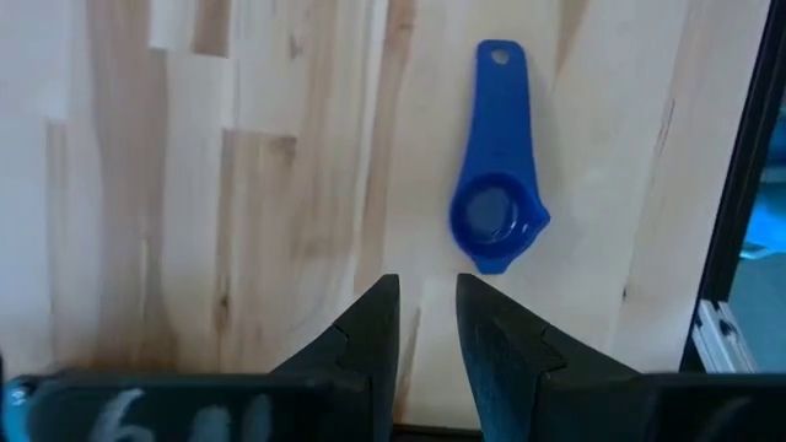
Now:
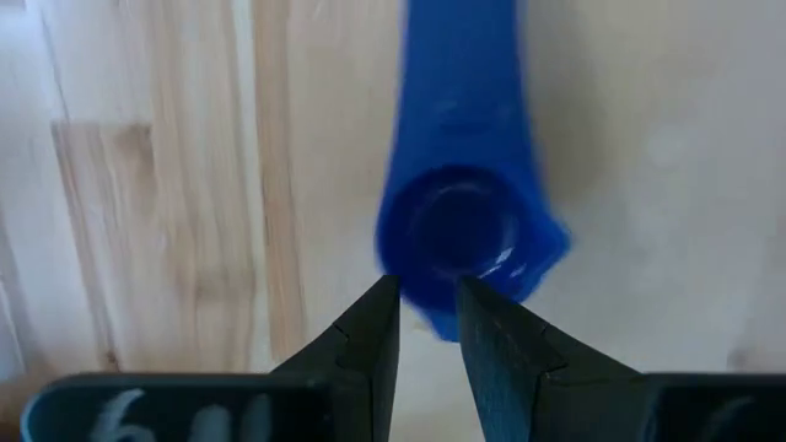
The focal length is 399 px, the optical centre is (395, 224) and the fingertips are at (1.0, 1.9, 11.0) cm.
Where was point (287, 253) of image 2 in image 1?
[377, 225]
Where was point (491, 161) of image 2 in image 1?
[513, 171]
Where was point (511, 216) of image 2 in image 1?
[516, 205]
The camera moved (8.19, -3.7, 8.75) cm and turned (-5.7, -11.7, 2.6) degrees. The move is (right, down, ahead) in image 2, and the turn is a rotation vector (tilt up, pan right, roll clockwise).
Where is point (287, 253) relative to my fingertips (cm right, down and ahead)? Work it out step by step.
Match in image 1: (377, 225)
Lens distortion: small
Corrected for the turn = (377, 225) rotated by (5.7, 11.7, -2.6) degrees = (458, 184)
Shift in x = 458 - 287 = 171 px
Pixels from centre = 458 - 395 = 63 px
Depth = (focal length · move right - pixels from centre · move ahead) / shift = (399 · 8.19 - 63 · 8.75) / 171 = (3267.81 - 551.25) / 171 = 2716.56 / 171 = 15.9 cm
Right of the camera = (x - centre x) · depth / focal length = (287 - 395) · 15.9 / 399 = -4.3 cm
Down from the camera = (y - centre y) · depth / focal length = (253 - 224) · 15.9 / 399 = 1.2 cm
From the fingertips = (right, down, depth) - fingertips = (-4.3, 1.2, 15.9) - (1.0, 1.9, 11.0) = (-5.3, -0.7, 4.9) cm
Between the fingers? no
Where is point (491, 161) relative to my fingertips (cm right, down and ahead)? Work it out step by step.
Match in image 1: (513, 171)
Lens distortion: small
Corrected for the turn = (513, 171) rotated by (5.7, 11.7, -2.6) degrees = (608, 115)
Shift in x = 608 - 491 = 117 px
Pixels from centre = 608 - 395 = 213 px
Depth = (focal length · move right - pixels from centre · move ahead) / shift = (399 · 8.19 - 213 · 8.75) / 117 = (3267.81 - 1863.75) / 117 = 1404.06 / 117 = 12.0 cm
Right of the camera = (x - centre x) · depth / focal length = (491 - 395) · 12.0 / 399 = 2.9 cm
Down from the camera = (y - centre y) · depth / focal length = (161 - 224) · 12.0 / 399 = -1.9 cm
From the fingertips = (right, down, depth) - fingertips = (2.9, -1.9, 12.0) - (1.0, 1.9, 11.0) = (1.9, -3.8, 1.0) cm
Between the fingers? no
